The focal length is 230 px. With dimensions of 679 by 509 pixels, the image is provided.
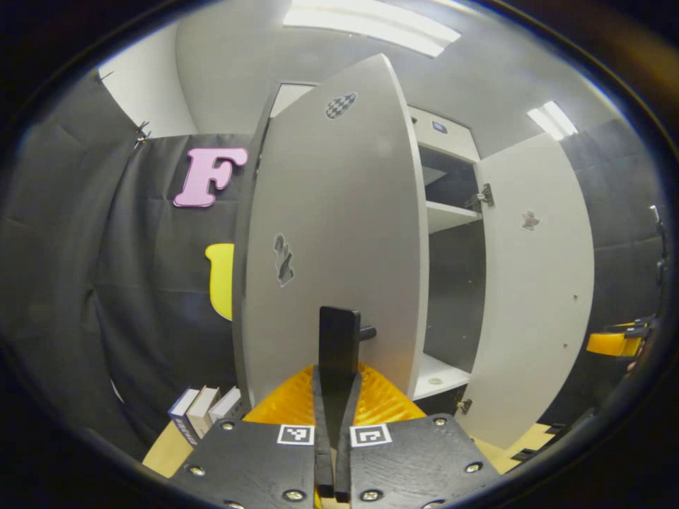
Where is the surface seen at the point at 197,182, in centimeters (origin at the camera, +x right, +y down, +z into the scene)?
(-52.0, -31.0, 67.7)

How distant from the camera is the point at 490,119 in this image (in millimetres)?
395

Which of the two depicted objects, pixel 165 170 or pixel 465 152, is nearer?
pixel 465 152

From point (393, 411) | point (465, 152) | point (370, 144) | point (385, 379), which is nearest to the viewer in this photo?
point (393, 411)

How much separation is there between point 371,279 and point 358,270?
12 mm

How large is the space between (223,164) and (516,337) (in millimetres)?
1041

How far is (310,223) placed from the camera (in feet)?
0.622

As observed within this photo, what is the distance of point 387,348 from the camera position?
13.1cm

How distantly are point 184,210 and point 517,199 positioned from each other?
37.85 inches

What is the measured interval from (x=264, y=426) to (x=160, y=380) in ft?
3.171

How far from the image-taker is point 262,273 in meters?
0.226

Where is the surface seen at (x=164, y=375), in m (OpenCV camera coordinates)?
(-0.678, 0.530, 0.555)

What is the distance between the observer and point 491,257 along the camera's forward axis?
345 millimetres

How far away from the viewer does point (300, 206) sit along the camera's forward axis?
20.1 centimetres

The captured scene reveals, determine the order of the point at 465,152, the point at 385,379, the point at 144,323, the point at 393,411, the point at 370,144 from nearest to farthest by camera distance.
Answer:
the point at 393,411 → the point at 385,379 → the point at 370,144 → the point at 465,152 → the point at 144,323

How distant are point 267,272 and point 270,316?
50 millimetres

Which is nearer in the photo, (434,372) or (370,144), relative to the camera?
(370,144)

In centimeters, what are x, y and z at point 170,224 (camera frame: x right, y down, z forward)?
(-61.4, -13.0, 64.9)

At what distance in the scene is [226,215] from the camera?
27.58 inches

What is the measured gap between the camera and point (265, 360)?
208mm

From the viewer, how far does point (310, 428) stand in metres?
0.064

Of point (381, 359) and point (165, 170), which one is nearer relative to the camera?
point (381, 359)

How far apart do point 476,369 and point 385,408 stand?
370mm
